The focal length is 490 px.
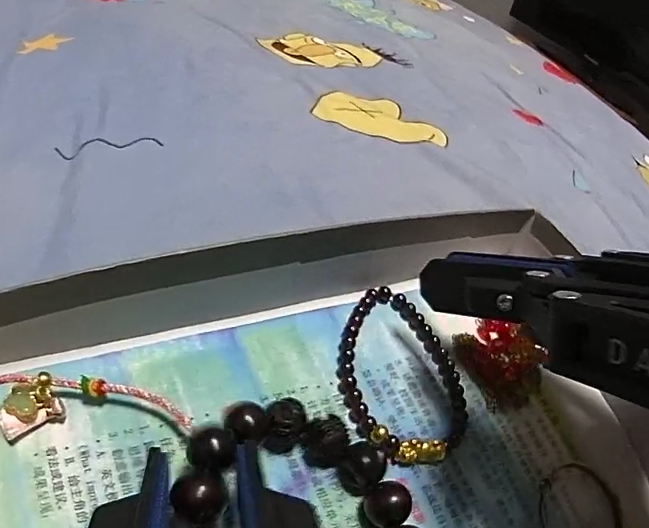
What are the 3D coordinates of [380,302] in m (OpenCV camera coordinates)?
(0.023, 0.015, 0.200)

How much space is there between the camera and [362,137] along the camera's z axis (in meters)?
0.31

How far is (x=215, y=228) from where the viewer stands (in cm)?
21.0

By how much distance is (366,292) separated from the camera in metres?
0.20

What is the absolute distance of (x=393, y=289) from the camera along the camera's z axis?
20.8 centimetres

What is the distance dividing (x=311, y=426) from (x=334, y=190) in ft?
0.46

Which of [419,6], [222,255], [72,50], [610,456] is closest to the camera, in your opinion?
[222,255]

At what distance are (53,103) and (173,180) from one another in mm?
115

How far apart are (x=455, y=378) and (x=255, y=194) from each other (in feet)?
0.41

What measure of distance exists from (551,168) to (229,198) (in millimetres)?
295

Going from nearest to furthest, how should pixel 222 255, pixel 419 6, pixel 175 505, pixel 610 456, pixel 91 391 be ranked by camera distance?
pixel 175 505, pixel 91 391, pixel 222 255, pixel 610 456, pixel 419 6

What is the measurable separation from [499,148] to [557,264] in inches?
9.64

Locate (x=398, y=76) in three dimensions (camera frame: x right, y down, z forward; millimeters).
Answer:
(75, -173, 432)

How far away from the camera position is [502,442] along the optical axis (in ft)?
0.56

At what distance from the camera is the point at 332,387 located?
167mm

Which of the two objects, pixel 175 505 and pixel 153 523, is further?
pixel 175 505

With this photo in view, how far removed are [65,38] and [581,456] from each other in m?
0.45

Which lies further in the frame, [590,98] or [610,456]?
[590,98]

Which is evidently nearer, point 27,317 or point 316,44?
point 27,317

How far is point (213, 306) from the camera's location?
0.17 meters

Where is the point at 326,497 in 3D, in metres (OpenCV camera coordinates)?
(0.003, 0.070, 0.138)

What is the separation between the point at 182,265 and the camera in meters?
0.15

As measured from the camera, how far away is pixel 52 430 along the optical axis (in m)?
0.12
